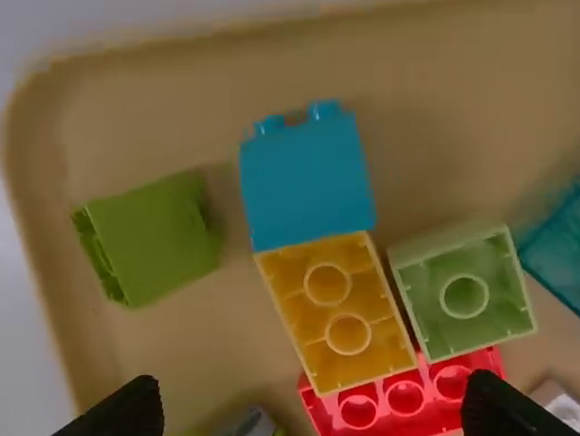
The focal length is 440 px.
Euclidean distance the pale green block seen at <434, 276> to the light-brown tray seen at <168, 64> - 107 millimeters.
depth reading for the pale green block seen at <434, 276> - 127 millimeters.
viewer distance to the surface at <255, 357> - 162 millimeters.
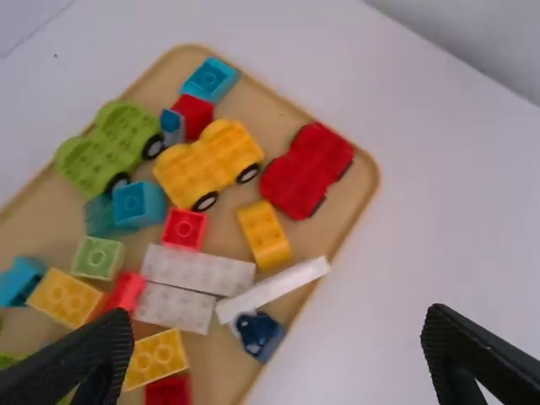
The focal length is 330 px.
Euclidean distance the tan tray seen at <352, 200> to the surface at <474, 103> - 212 millimeters.
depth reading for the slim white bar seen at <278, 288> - 262 millimeters.
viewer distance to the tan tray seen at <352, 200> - 332 millimeters.
